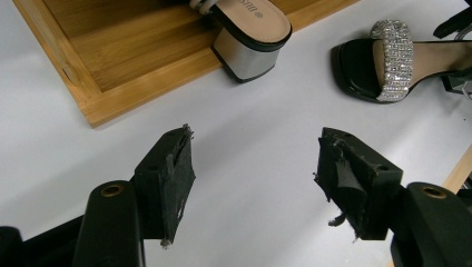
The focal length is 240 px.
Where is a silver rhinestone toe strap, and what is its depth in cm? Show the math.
Location: (391, 30)
Edges: (390, 21), (397, 100)
Size in the image = sqrt((397 - 390)^2 + (100 - 21)^2) = 79 px
Actual size ≈ 9.3 cm
Depth = focal length * actual size / size in the image = 240 * 9.3 / 79 = 28.3 cm
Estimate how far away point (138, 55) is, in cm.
22.1
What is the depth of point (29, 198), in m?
0.164
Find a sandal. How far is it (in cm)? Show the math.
Location: (381, 78)
Edges: (403, 22), (403, 98)
Size in the image = 98 - 22 = 76 px
Actual size ≈ 8.9 cm
Depth = focal length * actual size / size in the image = 240 * 8.9 / 76 = 28.1 cm
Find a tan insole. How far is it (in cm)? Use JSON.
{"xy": [256, 16], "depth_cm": 20.1}
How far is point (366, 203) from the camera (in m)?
0.073
